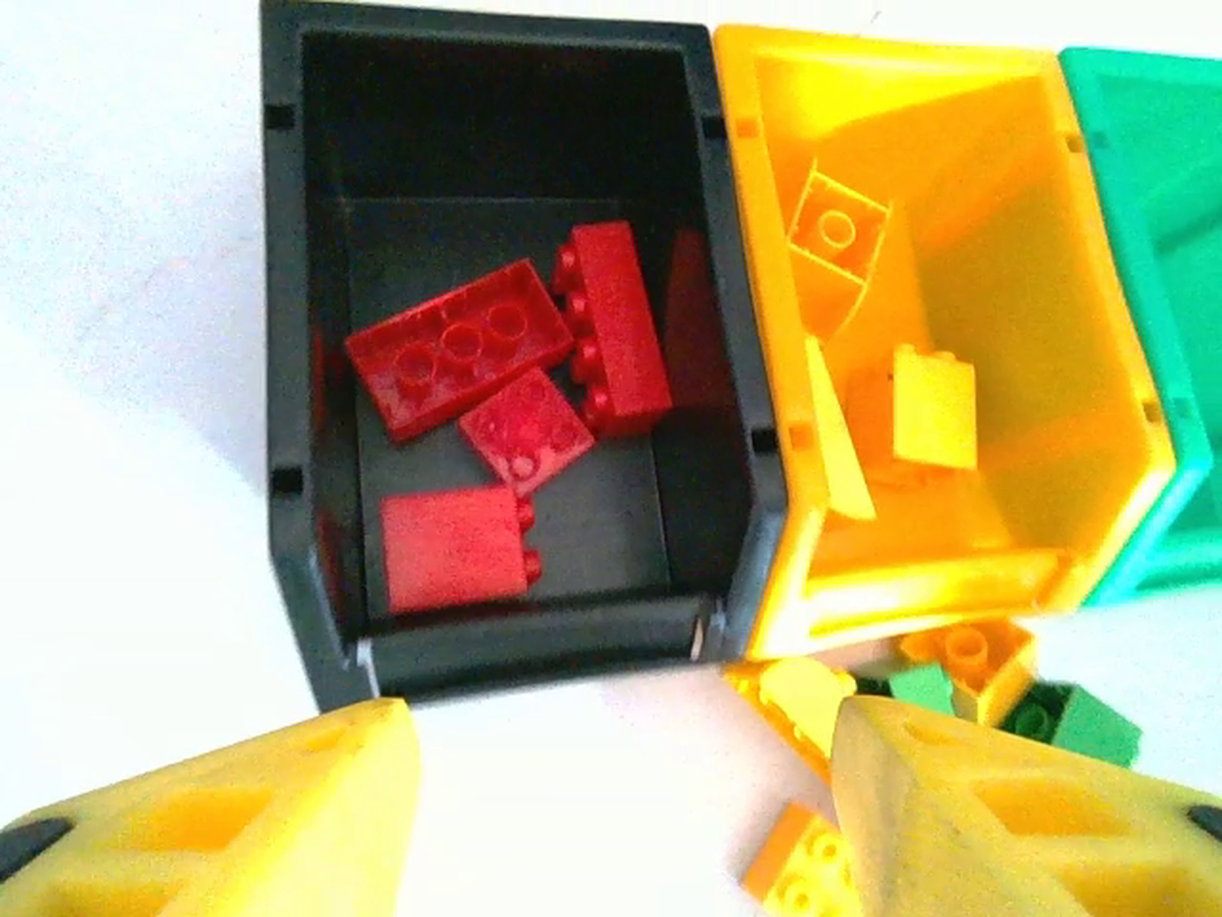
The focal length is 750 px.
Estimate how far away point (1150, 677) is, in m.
0.290
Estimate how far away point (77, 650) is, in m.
0.215
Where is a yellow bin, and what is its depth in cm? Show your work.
Pixel: (974, 430)
Opposite edges: (932, 46), (964, 618)
Apparent size = sqrt((964 - 932)^2 + (618 - 46)^2) = 573 px
Physical size ≈ 17.9 cm
Distance = focal length * physical size / apparent size = 750 * 17.9 / 573 = 23.4 cm
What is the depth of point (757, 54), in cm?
21.5
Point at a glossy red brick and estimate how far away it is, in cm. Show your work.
Pixel: (430, 362)
Opposite edges: (370, 392), (551, 302)
Apparent size = sqrt((551 - 370)^2 + (392 - 302)^2) = 202 px
Physical size ≈ 6.3 cm
Distance = focal length * physical size / apparent size = 750 * 6.3 / 202 = 23.4 cm
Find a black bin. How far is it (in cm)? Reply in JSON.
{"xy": [440, 144], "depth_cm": 23.6}
